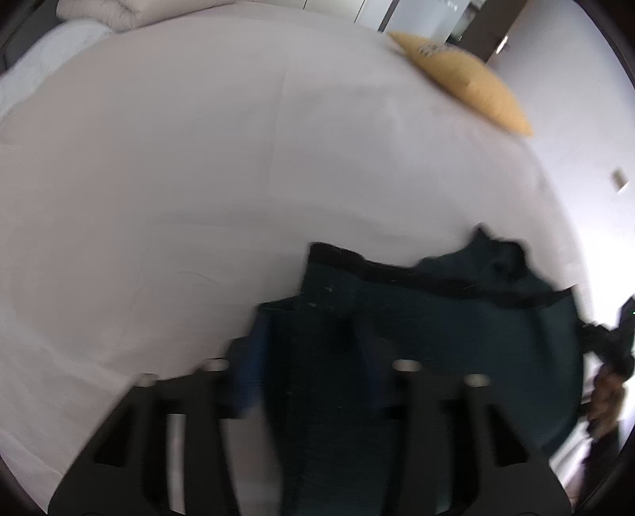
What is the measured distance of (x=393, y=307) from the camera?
15.8 centimetres

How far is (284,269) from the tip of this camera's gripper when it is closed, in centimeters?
4.0

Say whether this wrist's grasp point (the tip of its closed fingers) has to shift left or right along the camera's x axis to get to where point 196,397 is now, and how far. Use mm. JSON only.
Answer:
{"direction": "left", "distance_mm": 36}

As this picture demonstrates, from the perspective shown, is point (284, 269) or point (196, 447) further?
point (284, 269)

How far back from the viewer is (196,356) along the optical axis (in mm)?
118

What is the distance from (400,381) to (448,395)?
1.8cm

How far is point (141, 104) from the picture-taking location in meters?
0.17

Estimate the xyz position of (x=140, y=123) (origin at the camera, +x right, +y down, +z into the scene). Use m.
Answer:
(-0.166, -0.129, 0.165)

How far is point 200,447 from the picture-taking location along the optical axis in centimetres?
4.4

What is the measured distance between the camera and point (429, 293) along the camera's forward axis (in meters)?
0.17

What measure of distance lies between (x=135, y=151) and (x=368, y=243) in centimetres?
20.7

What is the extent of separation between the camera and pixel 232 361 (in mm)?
78

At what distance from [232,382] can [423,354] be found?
0.422 feet

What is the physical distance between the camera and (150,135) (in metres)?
0.16

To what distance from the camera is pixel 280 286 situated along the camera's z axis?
14.9cm

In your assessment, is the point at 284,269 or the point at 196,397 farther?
the point at 284,269

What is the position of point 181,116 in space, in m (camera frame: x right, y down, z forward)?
(-0.124, -0.133, 0.178)

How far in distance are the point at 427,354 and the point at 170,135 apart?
0.27m

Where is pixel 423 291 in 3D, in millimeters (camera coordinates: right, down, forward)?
(81, 25, 167)

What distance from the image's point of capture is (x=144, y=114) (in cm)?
17.0

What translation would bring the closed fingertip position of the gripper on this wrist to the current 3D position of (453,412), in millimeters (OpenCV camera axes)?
(46, 17, -71)

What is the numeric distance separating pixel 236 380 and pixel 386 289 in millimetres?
121
